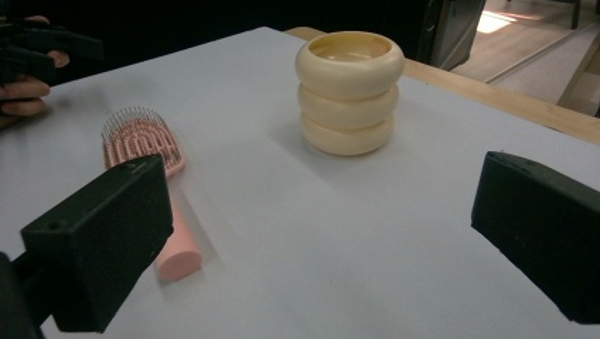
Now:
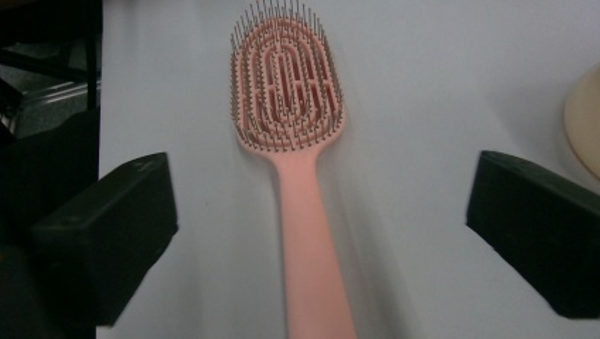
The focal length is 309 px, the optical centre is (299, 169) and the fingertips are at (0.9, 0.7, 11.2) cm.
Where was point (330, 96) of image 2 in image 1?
[174, 152]
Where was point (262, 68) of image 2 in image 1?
[126, 148]
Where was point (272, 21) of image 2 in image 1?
[130, 123]
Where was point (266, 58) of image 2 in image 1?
[129, 142]
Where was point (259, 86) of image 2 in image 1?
[125, 157]
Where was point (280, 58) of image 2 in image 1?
[138, 140]
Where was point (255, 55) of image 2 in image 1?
[120, 143]
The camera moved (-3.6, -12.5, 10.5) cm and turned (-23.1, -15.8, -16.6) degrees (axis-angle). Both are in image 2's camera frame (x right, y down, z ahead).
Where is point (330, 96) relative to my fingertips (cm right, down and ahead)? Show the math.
Same point in image 1: (174, 152)
Lens distortion: small
Without the rotation = (174, 152) rotated by (23.1, 15.8, 16.6) degrees = (285, -3)
Disparity in y = -3 - 96 = -99 px
Pixels from centre = -3 - 169 = -172 px
Depth = (focal length × move down - pixels from centre × move ahead) / disparity = (309 × (-12.5) - (-172) × 10.5) / (-99) = (-3862.5 - (-1806)) / (-99) = -2056.5 / (-99) = 20.8 cm
Right of the camera = (x - centre x) × depth / focal length = (330 - 299) × 20.8 / 309 = 2.1 cm
Down from the camera = (y - centre y) × depth / focal length = (96 - 169) × 20.8 / 309 = -4.9 cm
From the fingertips = (right, down, depth) - fingertips = (2.1, -4.9, 20.8) - (0.9, 0.7, 11.2) = (1.2, -5.6, 9.6) cm
Between the fingers? no
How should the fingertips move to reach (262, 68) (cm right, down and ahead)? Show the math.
Same point in image 1: (126, 148)
Lens distortion: small
Without the rotation = (126, 148) rotated by (23.1, 15.8, 16.6) degrees = (241, -18)
Disparity in y = -18 - 68 = -86 px
Pixels from centre = -18 - 169 = -187 px
Depth = (focal length × move down - pixels from centre × move ahead) / disparity = (309 × (-12.5) - (-187) × 10.5) / (-86) = (-3862.5 - (-1963.5)) / (-86) = -1899 / (-86) = 22.1 cm
Right of the camera = (x - centre x) × depth / focal length = (262 - 299) × 22.1 / 309 = -2.6 cm
Down from the camera = (y - centre y) × depth / focal length = (68 - 169) × 22.1 / 309 = -7.2 cm
From the fingertips = (right, down, depth) - fingertips = (-2.6, -7.2, 22.1) - (0.9, 0.7, 11.2) = (-3.5, -7.9, 10.9) cm
Between the fingers? no
